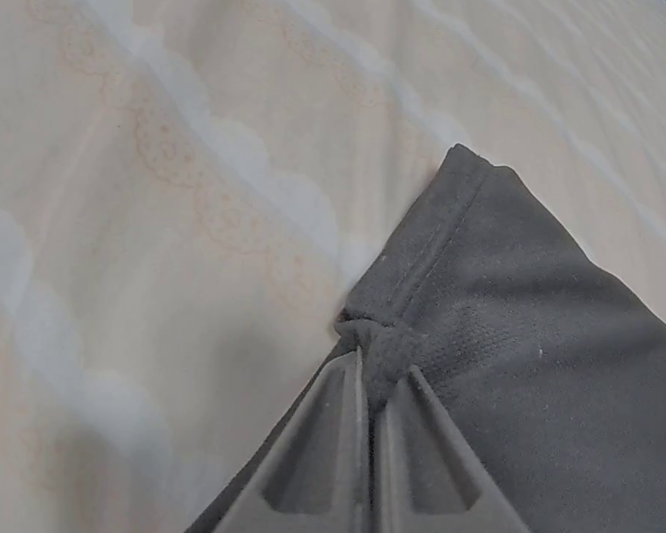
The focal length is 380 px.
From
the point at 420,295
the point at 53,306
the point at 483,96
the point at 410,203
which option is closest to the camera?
the point at 53,306

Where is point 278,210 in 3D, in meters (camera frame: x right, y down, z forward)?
(-0.017, -0.017, 0.117)

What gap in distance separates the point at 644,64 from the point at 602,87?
0.529 ft

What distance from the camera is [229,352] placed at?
100mm

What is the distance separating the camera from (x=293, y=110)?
130mm

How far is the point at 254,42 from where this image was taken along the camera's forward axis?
0.437ft

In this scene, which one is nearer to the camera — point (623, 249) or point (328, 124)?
point (328, 124)

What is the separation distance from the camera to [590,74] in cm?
23.0

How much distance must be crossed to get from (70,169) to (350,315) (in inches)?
3.53

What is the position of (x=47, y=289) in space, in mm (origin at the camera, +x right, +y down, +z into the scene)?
(-71, 9, 86)

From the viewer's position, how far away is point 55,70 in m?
0.101

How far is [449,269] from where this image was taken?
0.121 metres

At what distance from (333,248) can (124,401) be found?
7.0cm

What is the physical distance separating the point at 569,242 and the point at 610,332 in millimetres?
40

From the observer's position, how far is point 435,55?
0.169m

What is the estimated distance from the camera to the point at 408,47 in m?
0.163

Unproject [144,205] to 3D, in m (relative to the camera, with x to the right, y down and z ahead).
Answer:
(-0.053, -0.015, 0.102)

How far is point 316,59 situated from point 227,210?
0.253ft

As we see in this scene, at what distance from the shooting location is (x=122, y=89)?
0.107 metres

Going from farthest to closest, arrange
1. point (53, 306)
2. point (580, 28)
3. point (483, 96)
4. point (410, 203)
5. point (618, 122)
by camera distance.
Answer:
point (580, 28)
point (618, 122)
point (483, 96)
point (410, 203)
point (53, 306)

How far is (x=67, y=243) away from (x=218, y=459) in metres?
0.065

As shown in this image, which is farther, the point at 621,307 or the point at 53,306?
the point at 621,307

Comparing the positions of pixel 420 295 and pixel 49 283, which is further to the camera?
pixel 420 295
